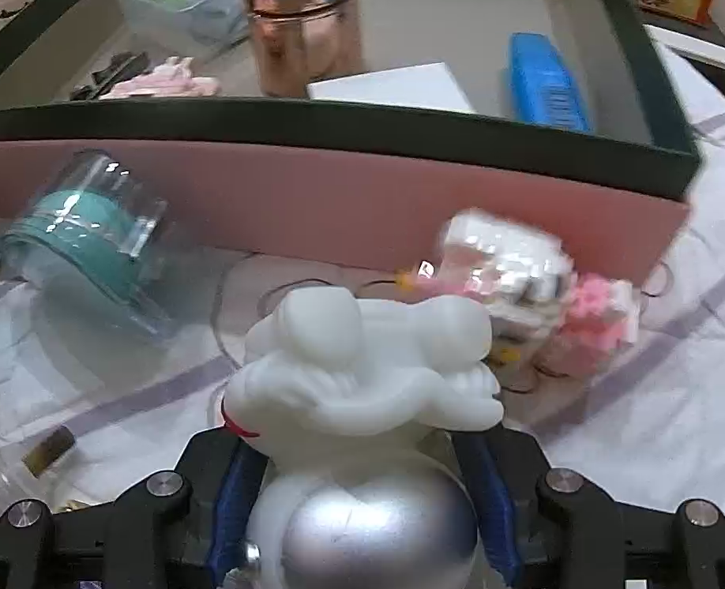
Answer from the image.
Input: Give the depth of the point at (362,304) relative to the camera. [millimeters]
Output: 88 millimeters.
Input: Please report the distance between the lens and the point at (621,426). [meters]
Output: 0.113 meters.
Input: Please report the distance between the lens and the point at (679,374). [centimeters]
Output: 11.8 centimeters.
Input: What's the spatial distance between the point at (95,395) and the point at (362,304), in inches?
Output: 3.7 inches.
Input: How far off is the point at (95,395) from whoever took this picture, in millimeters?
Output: 128 millimeters.
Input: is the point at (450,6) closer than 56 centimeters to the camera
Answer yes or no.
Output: Yes.
